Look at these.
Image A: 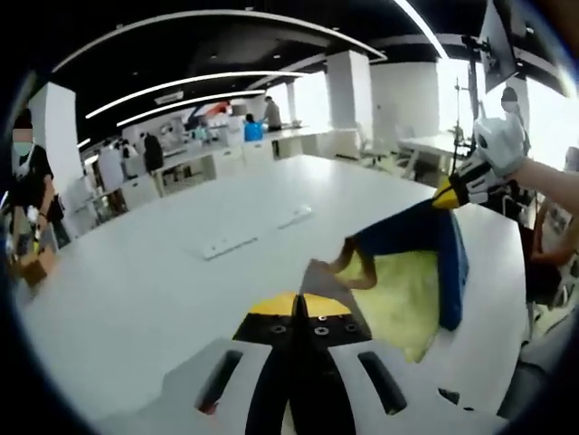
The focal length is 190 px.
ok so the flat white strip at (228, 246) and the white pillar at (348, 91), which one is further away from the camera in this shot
the white pillar
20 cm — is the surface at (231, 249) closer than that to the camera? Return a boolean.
false
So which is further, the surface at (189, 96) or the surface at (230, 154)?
the surface at (189, 96)
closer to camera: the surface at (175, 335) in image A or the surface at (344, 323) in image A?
the surface at (344, 323) in image A
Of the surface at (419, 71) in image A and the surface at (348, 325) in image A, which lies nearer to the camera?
the surface at (348, 325) in image A
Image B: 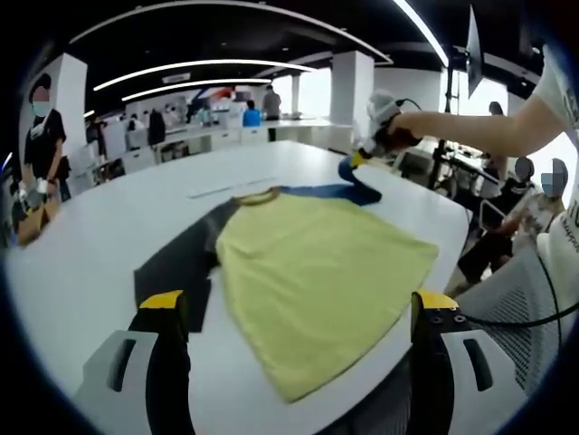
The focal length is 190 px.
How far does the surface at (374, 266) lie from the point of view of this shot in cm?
28.4 cm
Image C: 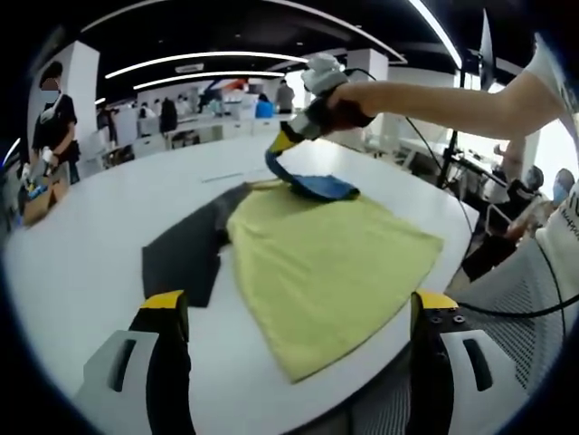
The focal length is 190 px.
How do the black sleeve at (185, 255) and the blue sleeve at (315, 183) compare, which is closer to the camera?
the black sleeve
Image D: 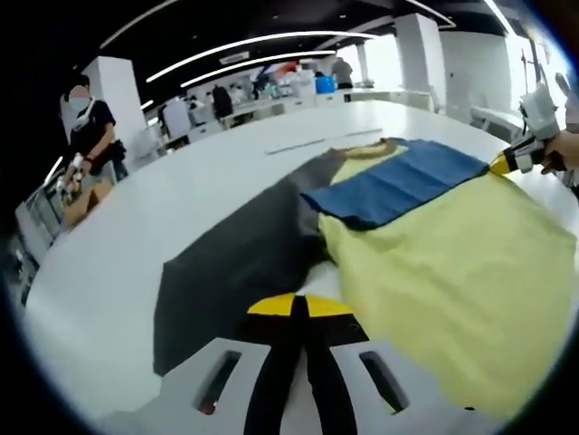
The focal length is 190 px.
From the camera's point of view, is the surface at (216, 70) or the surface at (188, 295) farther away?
the surface at (216, 70)
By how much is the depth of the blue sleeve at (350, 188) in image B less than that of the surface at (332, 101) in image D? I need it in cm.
149.5 cm
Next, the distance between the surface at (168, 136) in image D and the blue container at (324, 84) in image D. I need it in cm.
198.4 cm
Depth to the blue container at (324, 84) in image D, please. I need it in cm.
203.9 cm
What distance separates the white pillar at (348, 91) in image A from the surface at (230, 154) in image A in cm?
314.8 cm
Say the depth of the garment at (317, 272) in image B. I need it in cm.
27.6 cm
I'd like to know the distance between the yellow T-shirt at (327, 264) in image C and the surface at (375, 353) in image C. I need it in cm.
14.9 cm
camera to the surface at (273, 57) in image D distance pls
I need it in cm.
439.5 cm
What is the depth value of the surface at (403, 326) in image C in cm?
18.4 cm
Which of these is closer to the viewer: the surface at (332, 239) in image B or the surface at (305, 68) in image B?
the surface at (332, 239) in image B
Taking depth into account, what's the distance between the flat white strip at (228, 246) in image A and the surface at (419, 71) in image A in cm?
525.4 cm
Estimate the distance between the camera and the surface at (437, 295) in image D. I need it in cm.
10.1 cm
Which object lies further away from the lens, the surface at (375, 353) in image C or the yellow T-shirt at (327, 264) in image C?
the yellow T-shirt at (327, 264) in image C
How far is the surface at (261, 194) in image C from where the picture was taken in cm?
45.1 cm
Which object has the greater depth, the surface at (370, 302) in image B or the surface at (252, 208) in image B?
the surface at (252, 208) in image B
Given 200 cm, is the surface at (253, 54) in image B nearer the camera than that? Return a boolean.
false
